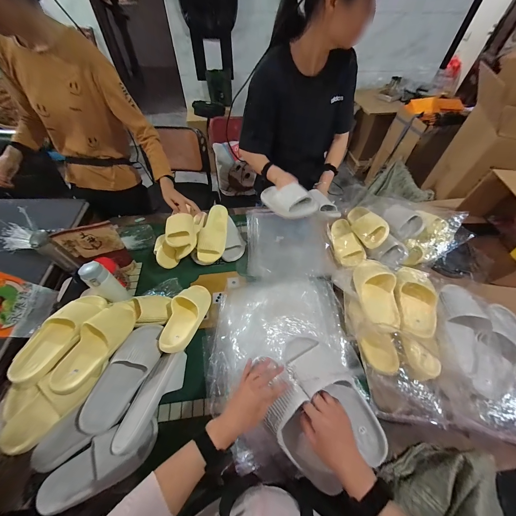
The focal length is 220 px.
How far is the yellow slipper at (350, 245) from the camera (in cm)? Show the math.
Edges: (331, 224), (356, 264)
True size parallel to the image plane ~ 20.1 cm
Apparent size = sqrt((356 - 331)**2 + (264 - 224)**2) = 47 px
Depth = focal length * true size / apparent size = 220 * 20.1 / 47 = 94.1 cm
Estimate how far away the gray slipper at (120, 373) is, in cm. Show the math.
Edges: (157, 324), (87, 435)
True size parallel to the image plane ~ 34.9 cm
Apparent size = sqrt((157 - 87)**2 + (435 - 324)**2) = 131 px
Depth = focal length * true size / apparent size = 220 * 34.9 / 131 = 58.6 cm
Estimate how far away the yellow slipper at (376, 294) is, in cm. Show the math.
Edges: (372, 260), (379, 325)
True size parallel to the image plane ~ 19.3 cm
Apparent size = sqrt((379 - 372)**2 + (325 - 260)**2) = 65 px
Depth = focal length * true size / apparent size = 220 * 19.3 / 65 = 65.3 cm
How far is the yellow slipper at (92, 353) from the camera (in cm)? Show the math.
Edges: (128, 301), (55, 393)
True size parallel to the image plane ~ 32.3 cm
Apparent size = sqrt((128 - 55)**2 + (393 - 301)**2) = 117 px
Depth = focal length * true size / apparent size = 220 * 32.3 / 117 = 60.7 cm
